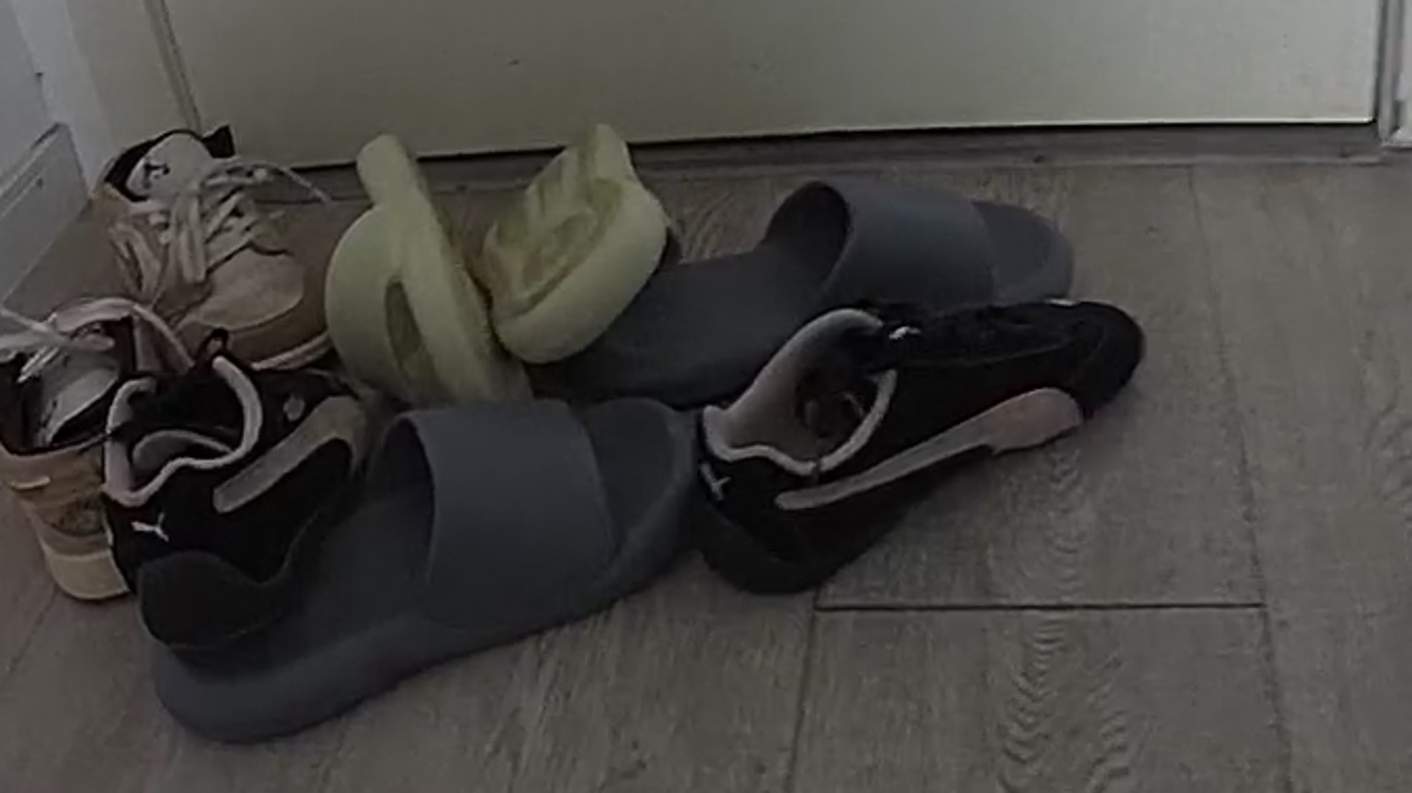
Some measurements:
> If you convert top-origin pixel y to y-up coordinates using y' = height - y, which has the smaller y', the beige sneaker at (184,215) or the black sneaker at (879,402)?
the black sneaker
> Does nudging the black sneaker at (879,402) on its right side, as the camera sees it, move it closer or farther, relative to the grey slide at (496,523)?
closer
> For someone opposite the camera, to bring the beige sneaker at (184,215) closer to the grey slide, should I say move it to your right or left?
left
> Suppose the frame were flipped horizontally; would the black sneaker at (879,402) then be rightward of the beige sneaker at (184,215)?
no
